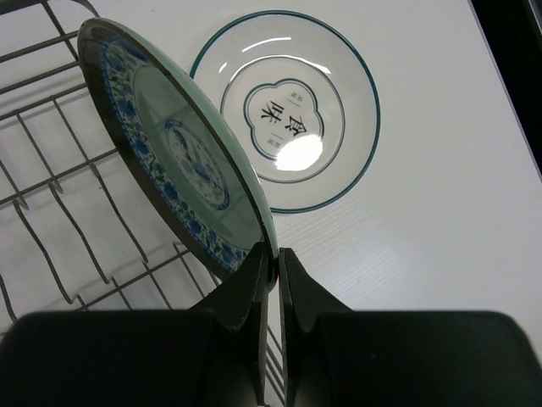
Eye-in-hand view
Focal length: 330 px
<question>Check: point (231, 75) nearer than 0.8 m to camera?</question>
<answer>yes</answer>
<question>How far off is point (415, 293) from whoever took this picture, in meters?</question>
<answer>approx. 0.388 m</answer>
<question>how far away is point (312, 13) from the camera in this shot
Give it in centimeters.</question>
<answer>approx. 35.9 cm</answer>
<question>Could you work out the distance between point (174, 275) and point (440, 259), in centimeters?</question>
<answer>approx. 30.5 cm</answer>
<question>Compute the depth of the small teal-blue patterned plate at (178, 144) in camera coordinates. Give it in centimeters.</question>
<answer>approx. 17.5 cm</answer>
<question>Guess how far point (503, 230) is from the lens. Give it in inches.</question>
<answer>approx. 16.5 in</answer>
